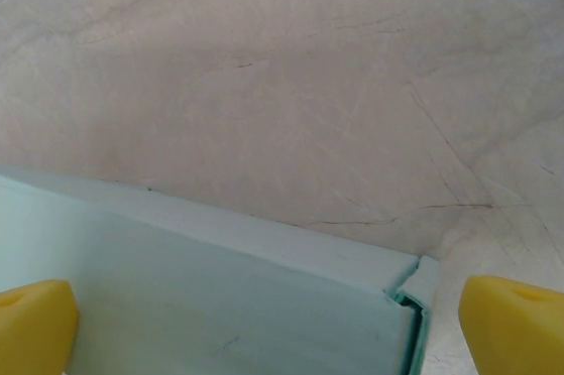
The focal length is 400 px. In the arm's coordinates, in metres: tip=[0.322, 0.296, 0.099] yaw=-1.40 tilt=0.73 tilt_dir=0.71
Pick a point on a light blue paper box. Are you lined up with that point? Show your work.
Light blue paper box: at (201, 296)
Spot straight below the gripper: (267, 299)
Gap right in the picture ≈ -0.010 m
Gap up in the picture ≈ 0.003 m
Picture right, in the arm's axes = (cos(yaw), sin(yaw)) = (cos(-1.40), sin(-1.40)) = (0.170, -0.985)
Picture up, in the arm's axes = (-sin(yaw), cos(yaw)) = (0.985, 0.170)
Move = gap right * picture right + gap up * picture up = -0.010 * (0.170, -0.985) + 0.003 * (0.985, 0.170) = (0.001, 0.010) m
Goal = tip + move = (0.322, 0.296) + (0.001, 0.010) = (0.323, 0.306) m
Length of the move = sqrt(0.001^2 + 0.010^2) = 0.010 m
Lined up (within 0.02 m)? 0.010 < 0.02, so yes
